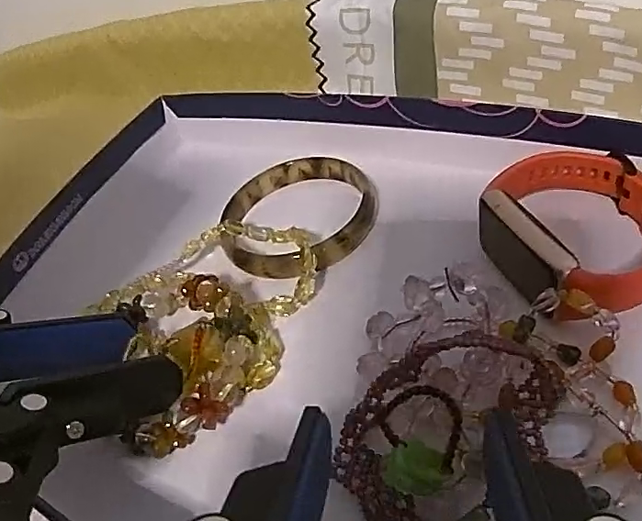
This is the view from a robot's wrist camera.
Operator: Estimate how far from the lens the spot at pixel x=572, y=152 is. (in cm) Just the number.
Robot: 18.4
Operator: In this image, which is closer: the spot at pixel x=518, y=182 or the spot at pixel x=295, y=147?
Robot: spot at pixel x=518, y=182
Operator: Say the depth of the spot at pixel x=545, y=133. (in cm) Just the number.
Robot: 19.0
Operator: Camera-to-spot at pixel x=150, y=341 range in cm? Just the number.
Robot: 18.9
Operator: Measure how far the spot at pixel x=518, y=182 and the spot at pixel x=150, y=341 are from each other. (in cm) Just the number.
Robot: 14.0
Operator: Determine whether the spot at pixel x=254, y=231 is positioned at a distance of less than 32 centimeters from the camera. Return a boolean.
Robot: true
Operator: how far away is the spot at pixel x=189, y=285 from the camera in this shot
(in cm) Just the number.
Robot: 19.9
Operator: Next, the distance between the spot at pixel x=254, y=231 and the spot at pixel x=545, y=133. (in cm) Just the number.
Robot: 11.3
